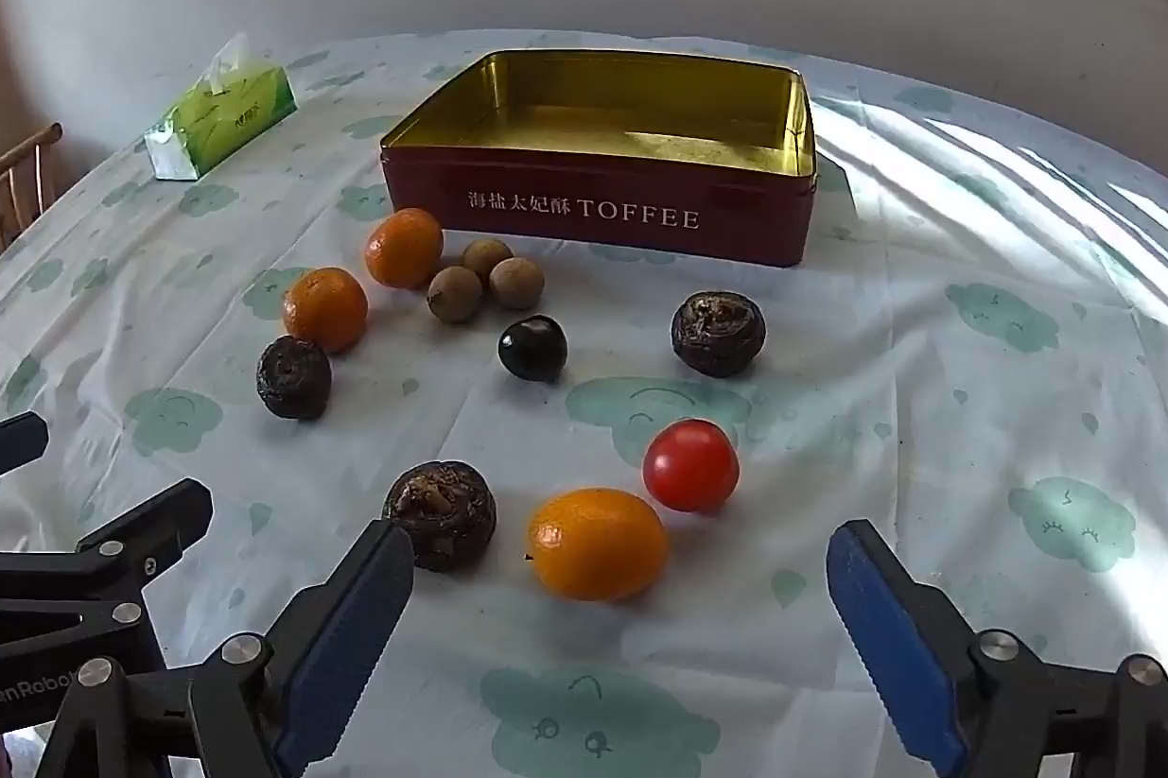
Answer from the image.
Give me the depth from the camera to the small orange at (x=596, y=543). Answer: Its depth is about 15.6 centimetres.
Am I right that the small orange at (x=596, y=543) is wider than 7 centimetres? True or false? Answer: False
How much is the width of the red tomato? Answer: I'd estimate 3.0 centimetres.
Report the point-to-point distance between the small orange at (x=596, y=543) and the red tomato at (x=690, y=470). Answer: It comes to 4.0 centimetres.
